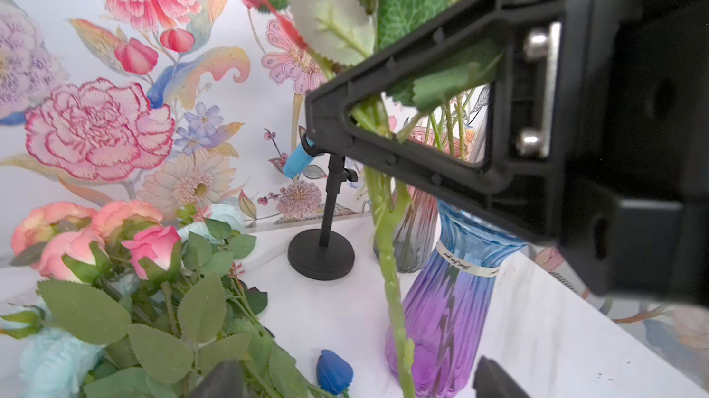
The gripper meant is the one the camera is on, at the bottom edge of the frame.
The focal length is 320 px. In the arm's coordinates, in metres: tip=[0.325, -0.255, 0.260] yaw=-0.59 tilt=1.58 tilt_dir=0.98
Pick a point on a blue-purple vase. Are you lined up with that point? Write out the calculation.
Blue-purple vase: at (445, 326)
Where the gripper would land if lowered vertically: below the picture
Offset right in the picture ≈ 0.121 m
Offset up in the picture ≈ 0.177 m
Picture right, in the arm's axes = (cos(yaw), sin(yaw)) = (cos(-0.59), sin(-0.59)) = (0.831, -0.556)
Picture up, in the arm's axes = (-sin(yaw), cos(yaw)) = (0.556, 0.831)
Move = offset right × picture right + offset up × picture up = 0.121 × (0.831, -0.556) + 0.177 × (0.556, 0.831) = (0.199, 0.080) m
Goal = tip + move = (0.325, -0.255) + (0.199, 0.080) = (0.524, -0.175) m
Distance to move = √(0.199² + 0.080²) = 0.214 m
Lined up (within 0.02 m)? 0.214 ≥ 0.02, so no
